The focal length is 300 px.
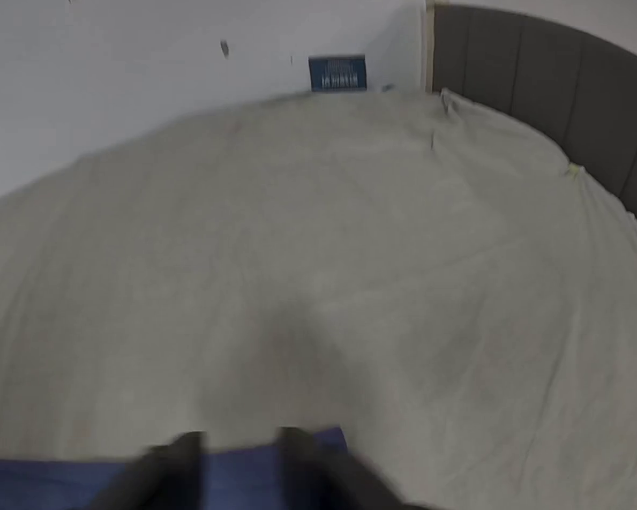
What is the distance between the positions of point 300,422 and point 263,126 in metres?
0.546

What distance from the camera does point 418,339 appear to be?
0.727ft

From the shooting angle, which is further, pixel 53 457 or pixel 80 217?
pixel 80 217

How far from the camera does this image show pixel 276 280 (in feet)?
0.859

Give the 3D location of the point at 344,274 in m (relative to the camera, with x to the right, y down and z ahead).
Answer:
(0.023, 0.016, 0.269)

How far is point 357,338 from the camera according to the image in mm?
221

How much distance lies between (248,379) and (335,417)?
6.5 cm

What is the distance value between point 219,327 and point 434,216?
256mm

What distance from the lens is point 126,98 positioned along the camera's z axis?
64.5cm

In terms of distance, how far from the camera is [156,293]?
0.250 metres

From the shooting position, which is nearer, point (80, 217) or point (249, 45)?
point (80, 217)

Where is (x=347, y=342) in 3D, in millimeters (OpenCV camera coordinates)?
(23, 63, 219)

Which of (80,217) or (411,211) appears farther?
(80,217)

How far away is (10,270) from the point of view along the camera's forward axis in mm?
278

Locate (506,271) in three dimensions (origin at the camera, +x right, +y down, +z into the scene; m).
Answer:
(0.189, 0.010, 0.274)

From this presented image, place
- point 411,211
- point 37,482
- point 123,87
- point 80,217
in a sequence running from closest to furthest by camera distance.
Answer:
point 37,482, point 411,211, point 80,217, point 123,87

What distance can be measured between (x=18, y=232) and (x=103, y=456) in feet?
1.598

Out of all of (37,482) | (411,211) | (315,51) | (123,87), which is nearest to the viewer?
(37,482)

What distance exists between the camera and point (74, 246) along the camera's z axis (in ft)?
1.019

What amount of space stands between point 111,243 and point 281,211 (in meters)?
0.209

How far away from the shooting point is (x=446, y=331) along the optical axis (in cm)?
22.7

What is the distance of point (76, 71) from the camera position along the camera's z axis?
53.6 centimetres

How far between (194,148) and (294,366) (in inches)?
18.65
